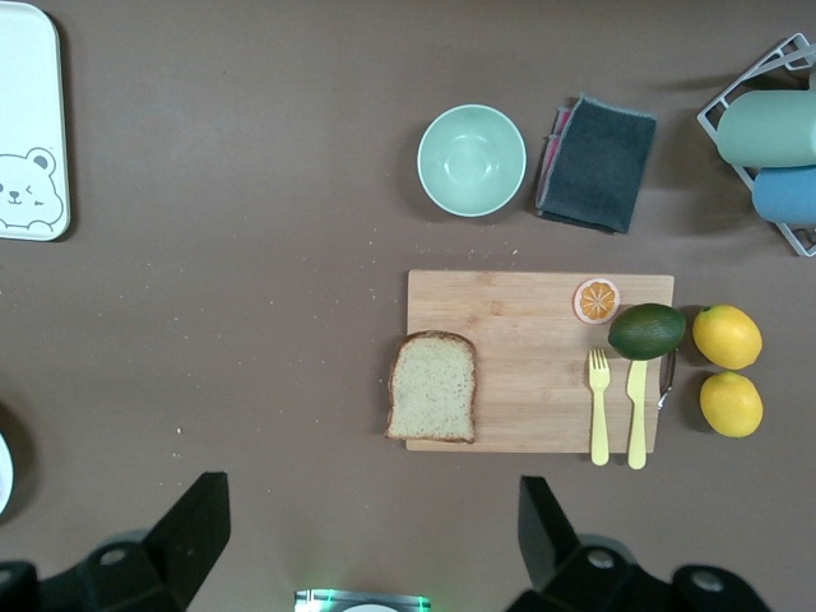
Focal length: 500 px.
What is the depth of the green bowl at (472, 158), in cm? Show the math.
Actual span ≈ 12.1 cm
Edge pixels: (432, 200), (510, 121)
Span in pixels = √((510 − 432)² + (200 − 121)²) = 111 px
Depth = focal length × actual span / span in pixels = 500 × 12.1 / 111 = 54.5 cm
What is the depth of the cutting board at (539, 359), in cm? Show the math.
Actual span ≈ 23.5 cm
Edge pixels: (538, 451), (540, 273)
Span in pixels = √((540 − 538)² + (451 − 273)²) = 178 px
Depth = focal length × actual span / span in pixels = 500 × 23.5 / 178 = 66.0 cm
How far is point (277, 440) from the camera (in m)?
0.664
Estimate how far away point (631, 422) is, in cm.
63.5
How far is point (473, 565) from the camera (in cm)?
69.2
